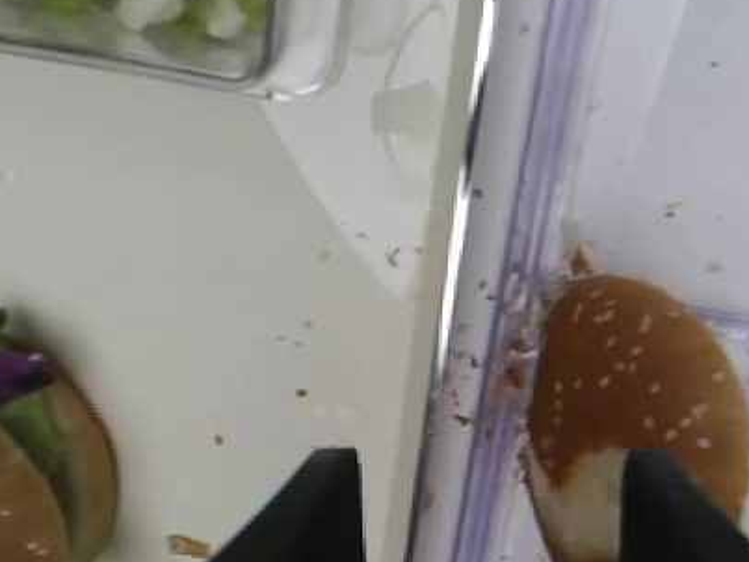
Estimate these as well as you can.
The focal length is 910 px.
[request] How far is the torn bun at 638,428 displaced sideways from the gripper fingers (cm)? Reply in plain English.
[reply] Relative to the jaws, the side-to-side position of the torn bun at 638,428 is 3.1cm to the right.
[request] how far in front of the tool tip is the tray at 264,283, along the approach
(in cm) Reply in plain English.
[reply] The tray at 264,283 lies ahead of the gripper tips, along the gripper axis, by 13.7cm.
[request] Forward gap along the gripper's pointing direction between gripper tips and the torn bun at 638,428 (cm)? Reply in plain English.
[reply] Looking down the gripper's axis, the fingertips are behind the torn bun at 638,428 by 6.5cm.
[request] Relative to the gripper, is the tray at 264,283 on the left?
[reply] Yes
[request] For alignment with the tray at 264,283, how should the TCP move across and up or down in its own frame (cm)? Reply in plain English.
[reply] The sideways and vertical offset from the gripper's axis to the tray at 264,283 is 6.3cm to the left and 2.3cm down.
